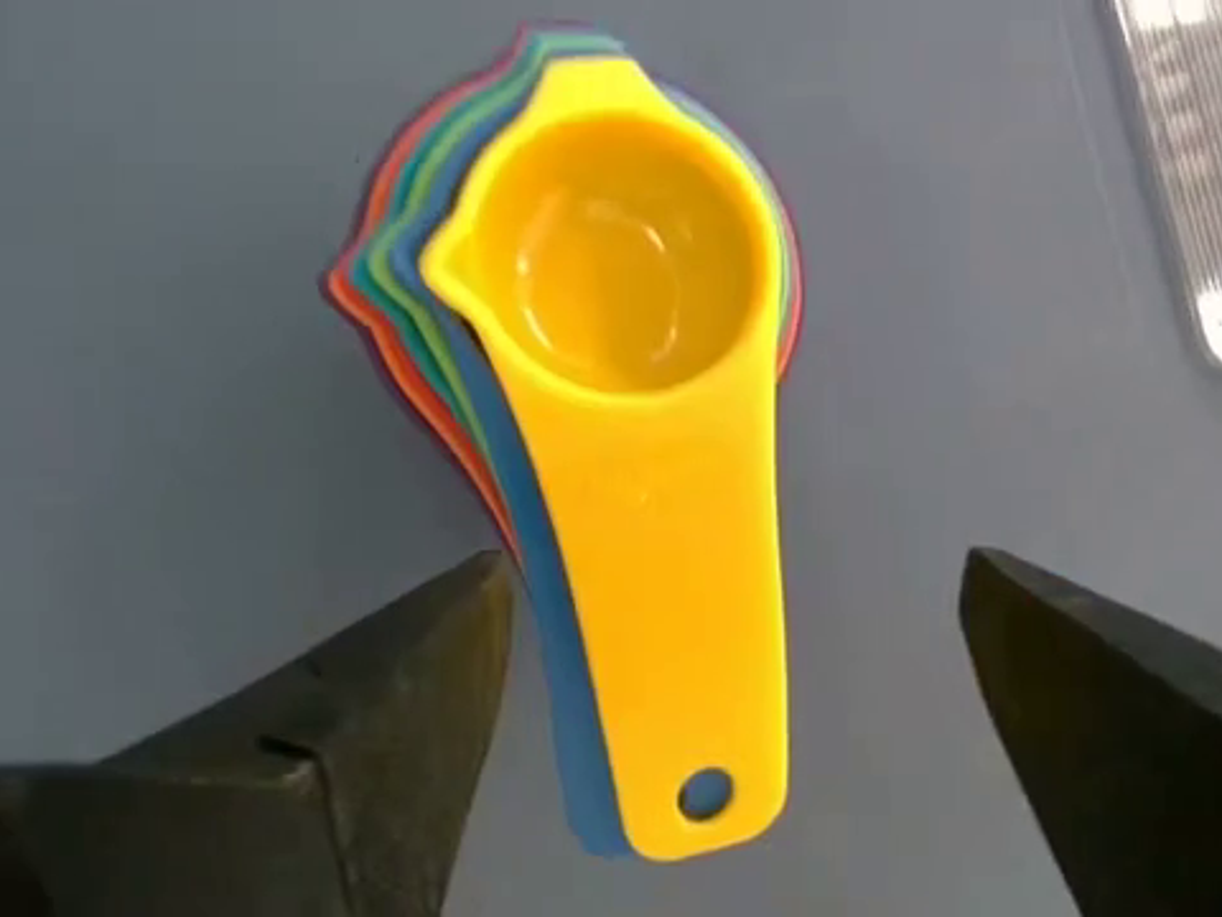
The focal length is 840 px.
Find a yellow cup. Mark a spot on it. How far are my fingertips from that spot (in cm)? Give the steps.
Where the fingertips would meet: at (758, 605), depth ≈ 10.9 cm
Yellow cup: at (632, 357), depth ≈ 13.9 cm
Forward = object depth - fingertip depth = 13.9 - 10.9 = 3.0 cm
Right of the fingertips ≈ -1.8 cm
Down from the fingertips ≈ -3.6 cm
Total distance = √(forward² + right² + down²) = √(3.0² + (-1.8)² + (-3.6)²) = 5.0 cm
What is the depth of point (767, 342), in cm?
13.4
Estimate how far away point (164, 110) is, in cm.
19.4
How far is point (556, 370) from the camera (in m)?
0.13
